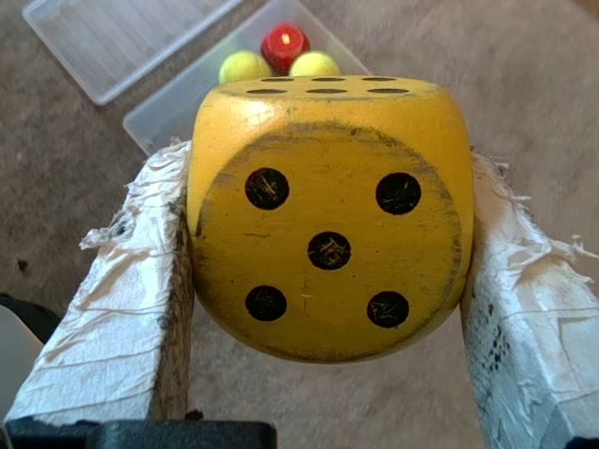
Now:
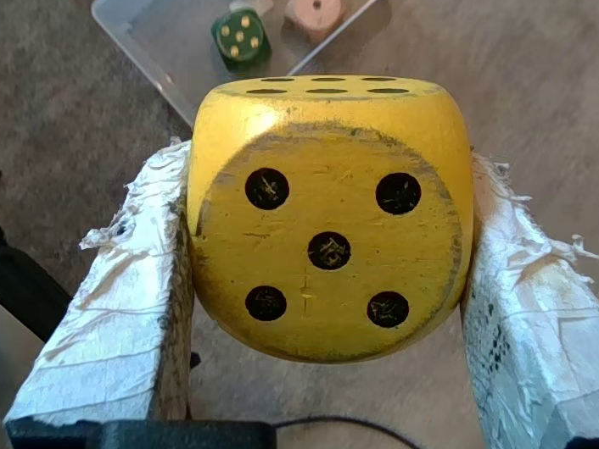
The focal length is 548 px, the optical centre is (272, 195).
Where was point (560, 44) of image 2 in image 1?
[507, 156]
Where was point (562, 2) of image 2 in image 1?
[504, 124]
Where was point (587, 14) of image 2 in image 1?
[526, 133]
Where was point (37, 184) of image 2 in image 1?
[58, 273]
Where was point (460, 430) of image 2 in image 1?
out of view
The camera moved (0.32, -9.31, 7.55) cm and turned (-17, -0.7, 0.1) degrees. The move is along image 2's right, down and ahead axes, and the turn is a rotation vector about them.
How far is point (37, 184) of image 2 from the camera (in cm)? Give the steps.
In image 1: (58, 273)
Lens distortion: small
Corrected for the turn = (58, 273) rotated by (17, 0.7, -0.1) degrees = (65, 110)
Disparity in y = 110 - 184 = -74 px
Pixels from centre = 110 - 195 = -85 px
Depth = (focal length · move down - pixels from centre · move ahead) / disparity = (548 · (-9.31) - (-85) · 7.55) / (-74) = (-5101.88 - (-641.75)) / (-74) = -4460.13 / (-74) = 60.3 cm
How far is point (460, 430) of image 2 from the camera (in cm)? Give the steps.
In image 1: out of view, so can't triangulate
Estimated depth ≈ 63.3 cm
